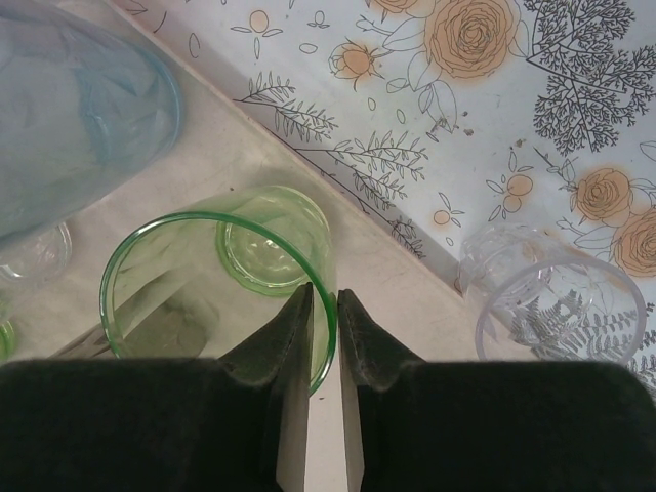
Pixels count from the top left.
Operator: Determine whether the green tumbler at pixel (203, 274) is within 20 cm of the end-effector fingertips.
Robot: Yes
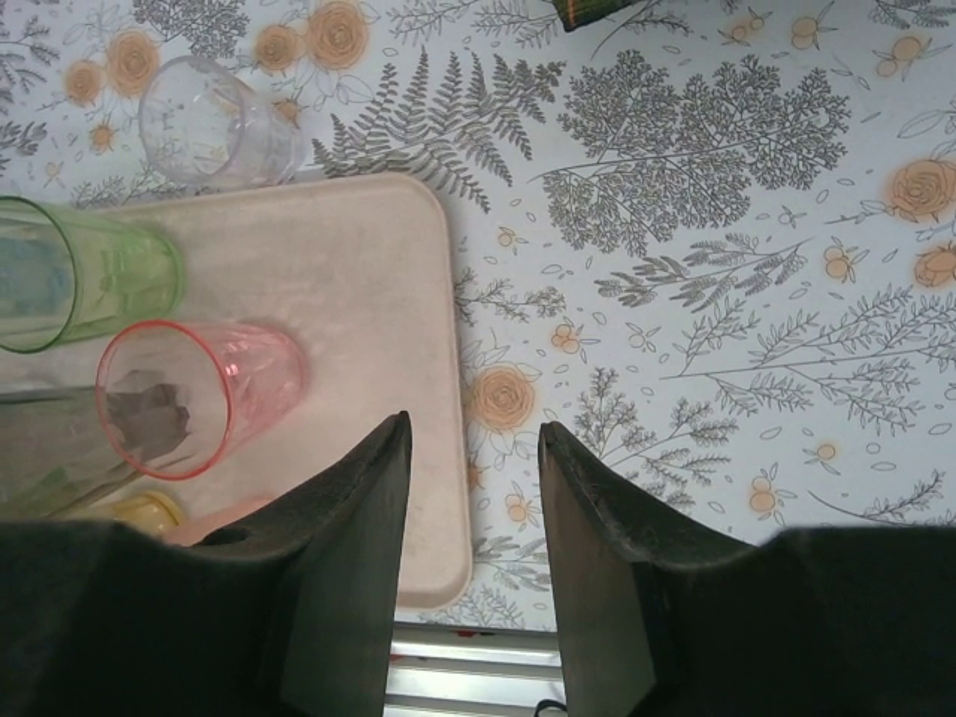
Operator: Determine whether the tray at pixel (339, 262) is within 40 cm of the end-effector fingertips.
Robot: Yes
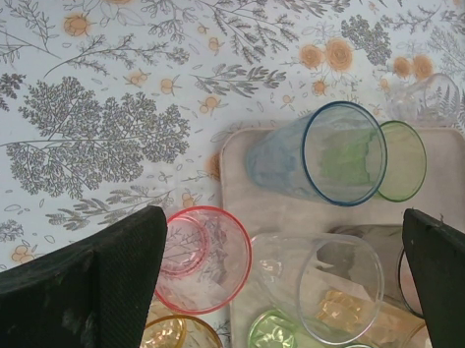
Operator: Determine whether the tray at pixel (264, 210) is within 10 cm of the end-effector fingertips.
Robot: No
